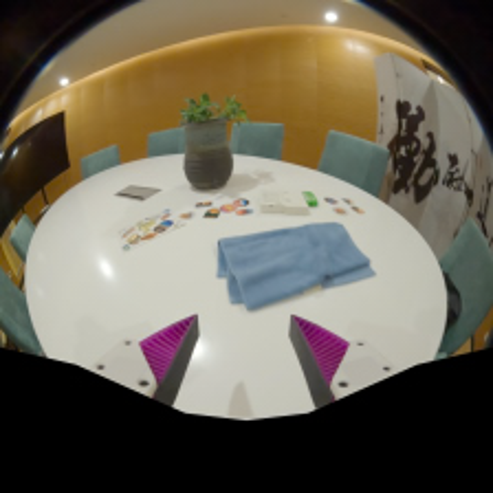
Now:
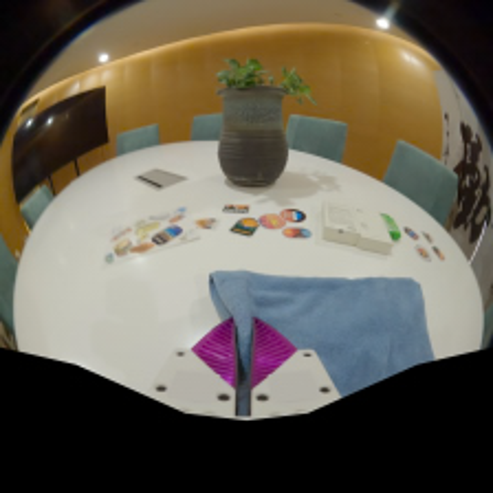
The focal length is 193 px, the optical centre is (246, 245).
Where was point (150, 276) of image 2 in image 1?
[162, 248]
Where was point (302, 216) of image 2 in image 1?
[247, 202]
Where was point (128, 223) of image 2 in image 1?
[130, 224]
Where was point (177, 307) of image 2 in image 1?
[184, 257]
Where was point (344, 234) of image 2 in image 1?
[274, 207]
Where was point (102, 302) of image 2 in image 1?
[132, 270]
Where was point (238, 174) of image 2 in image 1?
[201, 182]
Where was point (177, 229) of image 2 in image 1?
[169, 222]
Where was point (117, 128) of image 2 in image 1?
[76, 152]
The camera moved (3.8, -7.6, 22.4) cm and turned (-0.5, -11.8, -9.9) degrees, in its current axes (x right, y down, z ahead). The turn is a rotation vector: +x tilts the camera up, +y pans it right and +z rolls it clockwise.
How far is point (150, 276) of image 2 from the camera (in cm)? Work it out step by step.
In image 1: (162, 248)
Lens distortion: too large to triangulate
Depth ~ 28.3 cm
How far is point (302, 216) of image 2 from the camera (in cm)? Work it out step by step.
In image 1: (247, 202)
Lens distortion: small
Corrected for the turn = (247, 202) rotated by (0.5, 11.8, 9.9) degrees = (295, 203)
Shift in y = 203 - 216 = -13 px
Pixels from centre = 203 - 245 = -42 px
Depth = (focal length * move down - pixels from centre * move ahead) / shift = (193 * (-7.6) - (-42) * 22.4) / (-13) = (-1466.8 - (-940.8)) / (-13) = -526 / (-13) = 40.5 cm
